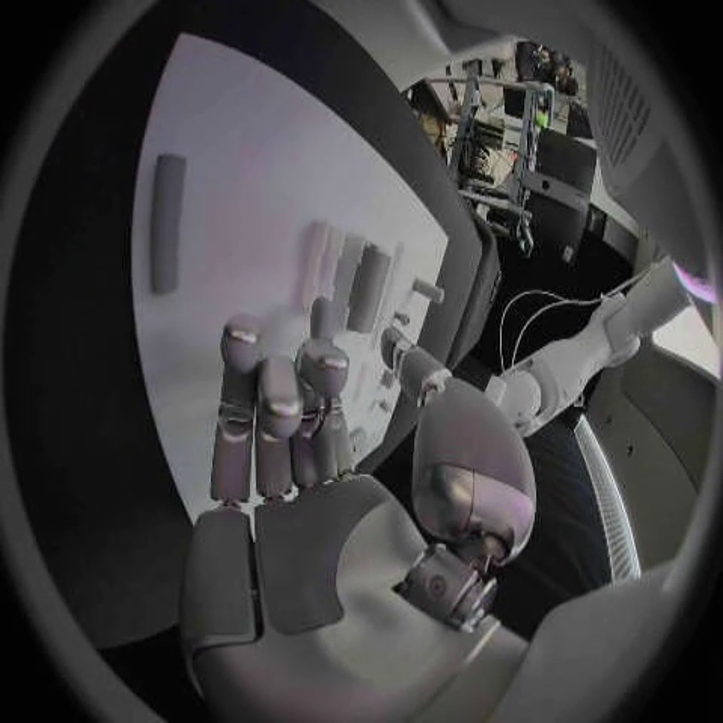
> checking depth order, the point at [384, 422] or the point at [395, 302] nearer the camera?
the point at [395, 302]
> checking depth order, the point at [428, 309] or the point at [374, 457] nearer the camera?
the point at [428, 309]
> checking depth order, the point at [365, 300] or the point at [318, 178] nearer the camera?
the point at [318, 178]
> Camera-to-point at [356, 178] range?
approximately 143 mm
> The point at [374, 457] is how far from the point at [365, 300]?
approximately 399 mm
> Next, the distance between the point at [395, 302] and the point at [356, 178].
approximately 136 mm
> How far from the point at [318, 178] is the point at [428, 309]?
approximately 302 mm
